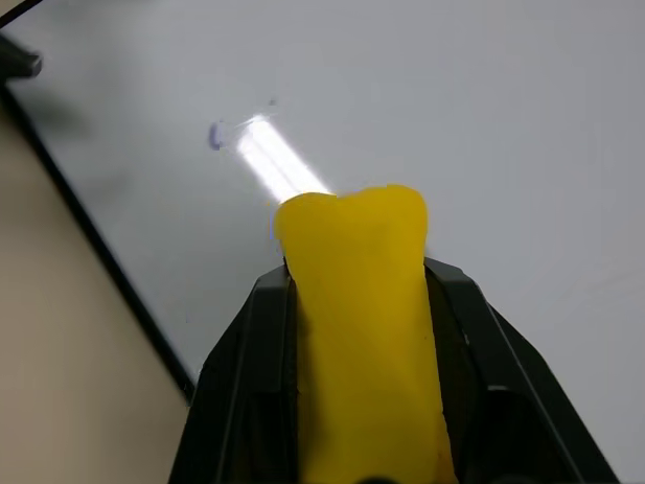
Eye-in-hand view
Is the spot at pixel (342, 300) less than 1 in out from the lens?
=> no
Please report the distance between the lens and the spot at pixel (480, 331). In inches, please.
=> 2.7 in.
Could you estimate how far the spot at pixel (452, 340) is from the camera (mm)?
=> Close to 73 mm.
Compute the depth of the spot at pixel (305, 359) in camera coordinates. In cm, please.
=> It's roughly 8.2 cm from the lens.
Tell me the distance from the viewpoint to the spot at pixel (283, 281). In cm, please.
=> The camera is 8.6 cm from the spot at pixel (283, 281).
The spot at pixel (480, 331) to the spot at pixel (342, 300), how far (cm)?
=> About 2.8 cm, straight-line.
